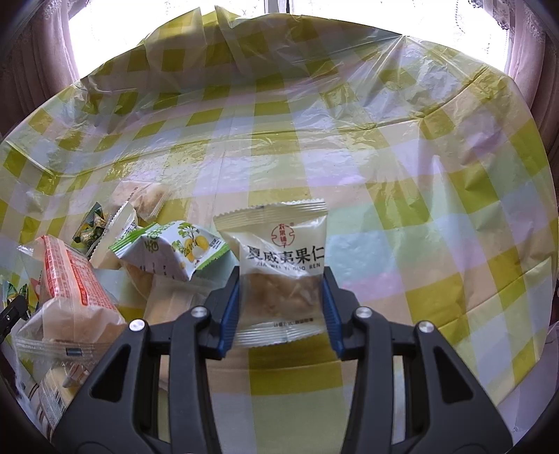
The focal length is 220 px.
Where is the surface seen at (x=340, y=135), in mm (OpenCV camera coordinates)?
(72, -104, 251)

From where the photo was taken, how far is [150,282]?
0.129 metres

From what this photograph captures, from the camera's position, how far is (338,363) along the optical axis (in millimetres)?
106

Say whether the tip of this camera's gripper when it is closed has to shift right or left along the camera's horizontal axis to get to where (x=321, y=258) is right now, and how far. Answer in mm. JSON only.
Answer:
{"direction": "right", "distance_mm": 19}

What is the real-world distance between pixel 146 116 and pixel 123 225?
350 mm

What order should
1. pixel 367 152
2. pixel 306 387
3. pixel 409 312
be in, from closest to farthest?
pixel 306 387
pixel 409 312
pixel 367 152

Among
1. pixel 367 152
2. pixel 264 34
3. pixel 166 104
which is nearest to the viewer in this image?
pixel 367 152

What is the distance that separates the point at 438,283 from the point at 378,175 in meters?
0.123

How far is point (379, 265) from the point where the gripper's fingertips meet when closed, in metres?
0.073

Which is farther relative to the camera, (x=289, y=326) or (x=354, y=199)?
(x=354, y=199)

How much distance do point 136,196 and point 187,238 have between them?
10.7 cm

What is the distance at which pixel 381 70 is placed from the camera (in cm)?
28.4

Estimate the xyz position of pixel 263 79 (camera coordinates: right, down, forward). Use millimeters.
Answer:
(-40, -286, 379)

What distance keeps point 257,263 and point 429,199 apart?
0.590ft

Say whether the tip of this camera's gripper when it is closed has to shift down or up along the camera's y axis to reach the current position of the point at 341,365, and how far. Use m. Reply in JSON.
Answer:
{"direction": "down", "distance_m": 0.054}

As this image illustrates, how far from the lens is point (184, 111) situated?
0.339 metres

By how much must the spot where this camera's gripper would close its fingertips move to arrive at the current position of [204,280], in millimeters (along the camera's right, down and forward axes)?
(-54, 6, 6)

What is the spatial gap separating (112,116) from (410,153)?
1.841 ft

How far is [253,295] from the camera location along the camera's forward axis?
10.2 centimetres

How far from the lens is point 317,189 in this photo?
0.641 feet

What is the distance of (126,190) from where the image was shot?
18.4 cm

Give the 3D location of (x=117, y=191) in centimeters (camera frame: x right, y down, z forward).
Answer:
(-18.1, -2.8, 18.4)

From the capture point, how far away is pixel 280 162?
0.221 m

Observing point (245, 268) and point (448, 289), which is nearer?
point (245, 268)

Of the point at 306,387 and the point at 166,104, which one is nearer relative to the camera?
the point at 306,387

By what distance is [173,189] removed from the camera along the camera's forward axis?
0.203 metres

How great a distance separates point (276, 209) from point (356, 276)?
7.6 cm
